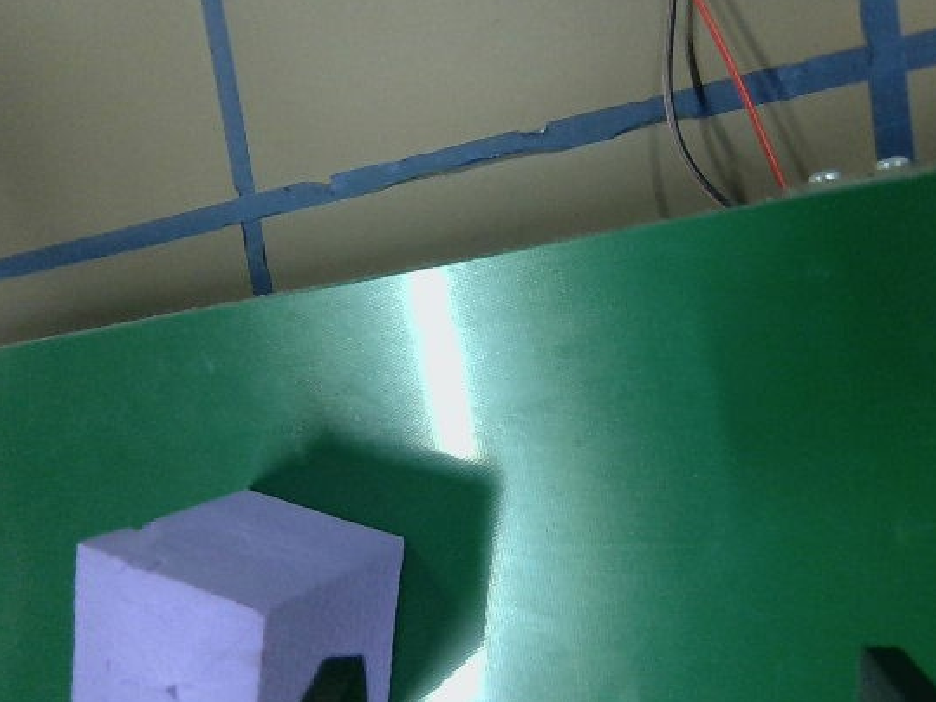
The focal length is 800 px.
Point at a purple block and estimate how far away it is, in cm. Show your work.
Pixel: (210, 612)
Edge pixels: (75, 638), (390, 650)
Span in pixels = √((390 − 75)² + (650 − 638)²) = 315 px
Actual span ≈ 8.1 cm
Distance from the camera = focal length × actual span ÷ span in pixels = 800 × 8.1 ÷ 315 = 20.6 cm
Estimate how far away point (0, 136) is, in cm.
36.5
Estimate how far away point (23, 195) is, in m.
0.36
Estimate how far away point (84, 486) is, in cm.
27.5
